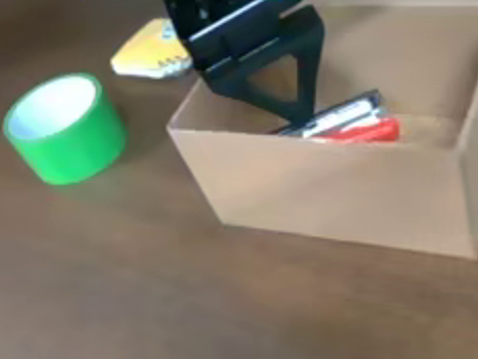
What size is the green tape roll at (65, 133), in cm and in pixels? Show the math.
Physical span ≈ 8.1 cm
Edge pixels: (24, 155), (109, 104)
Apparent span = sqrt((109 - 24)^2 + (155 - 104)^2) = 99 px
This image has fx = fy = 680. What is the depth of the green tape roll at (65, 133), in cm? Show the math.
Depth = focal length * physical span / apparent span = 680 * 8.1 / 99 = 55.6 cm
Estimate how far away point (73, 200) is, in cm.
56.6
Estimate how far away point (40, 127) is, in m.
0.604
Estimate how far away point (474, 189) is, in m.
0.407
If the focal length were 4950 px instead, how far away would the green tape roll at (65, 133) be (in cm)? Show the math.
Depth = focal length * physical span / apparent span = 4950 * 8.1 / 99 = 405.0 cm
